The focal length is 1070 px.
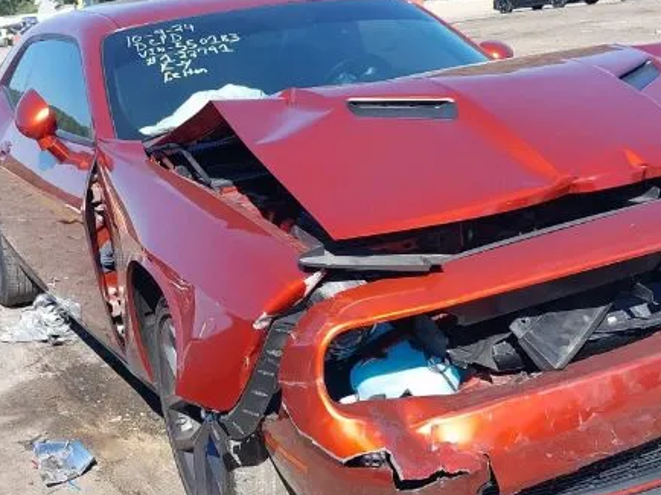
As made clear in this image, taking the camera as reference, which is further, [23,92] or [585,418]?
[23,92]

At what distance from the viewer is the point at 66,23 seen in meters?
4.87

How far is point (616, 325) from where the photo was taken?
275 centimetres

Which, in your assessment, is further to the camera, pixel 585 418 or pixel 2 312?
pixel 2 312

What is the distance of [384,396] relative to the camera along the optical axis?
265 cm

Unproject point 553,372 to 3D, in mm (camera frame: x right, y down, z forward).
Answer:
(536, 301, 2584)

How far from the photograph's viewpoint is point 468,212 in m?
2.60

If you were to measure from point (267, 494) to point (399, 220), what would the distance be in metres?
1.01

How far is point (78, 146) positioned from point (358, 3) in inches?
56.6

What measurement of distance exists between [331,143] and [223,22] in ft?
5.50

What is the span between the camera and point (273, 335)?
8.55 feet

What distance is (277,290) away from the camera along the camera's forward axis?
8.60ft

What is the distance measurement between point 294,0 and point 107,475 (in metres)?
2.15

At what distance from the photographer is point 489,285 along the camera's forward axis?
8.10 feet

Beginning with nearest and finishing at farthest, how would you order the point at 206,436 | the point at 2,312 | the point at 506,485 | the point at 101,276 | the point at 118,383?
1. the point at 506,485
2. the point at 206,436
3. the point at 101,276
4. the point at 118,383
5. the point at 2,312

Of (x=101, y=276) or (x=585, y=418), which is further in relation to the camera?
(x=101, y=276)

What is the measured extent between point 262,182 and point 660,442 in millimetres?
1376

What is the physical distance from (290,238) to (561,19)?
78.5ft

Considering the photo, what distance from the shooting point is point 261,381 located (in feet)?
8.65

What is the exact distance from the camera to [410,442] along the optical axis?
2418mm

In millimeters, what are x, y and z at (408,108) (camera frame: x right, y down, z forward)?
(228, -403, 3143)

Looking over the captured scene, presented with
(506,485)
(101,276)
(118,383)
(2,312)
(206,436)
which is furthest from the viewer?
(2,312)

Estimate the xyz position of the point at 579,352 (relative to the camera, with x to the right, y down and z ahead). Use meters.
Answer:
(0.62, 0.26, 2.69)
